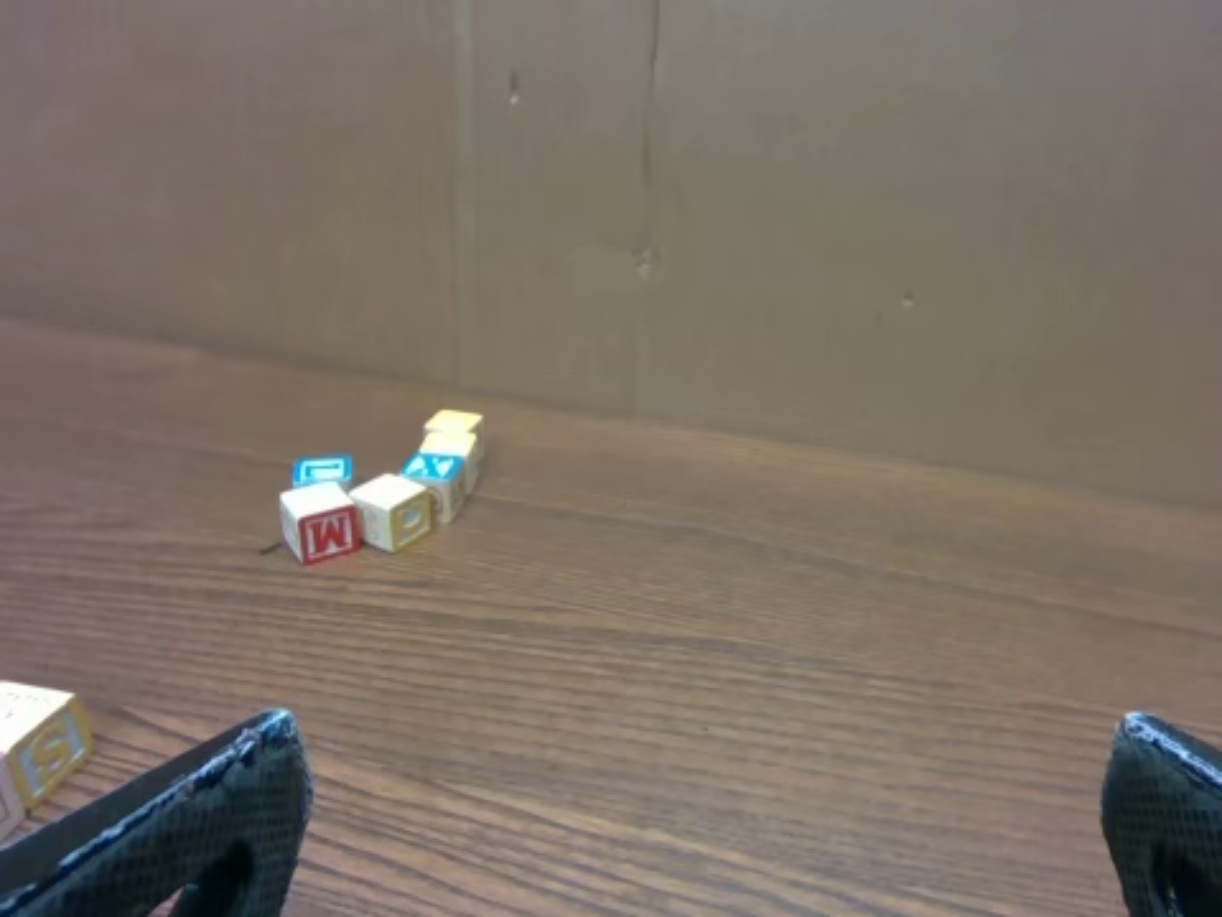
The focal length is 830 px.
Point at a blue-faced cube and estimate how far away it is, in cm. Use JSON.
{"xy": [434, 472], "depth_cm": 48.0}
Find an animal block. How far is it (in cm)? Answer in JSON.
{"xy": [314, 508], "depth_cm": 43.0}
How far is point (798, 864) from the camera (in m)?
0.296
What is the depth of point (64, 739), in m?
0.301
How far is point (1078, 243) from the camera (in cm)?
54.0
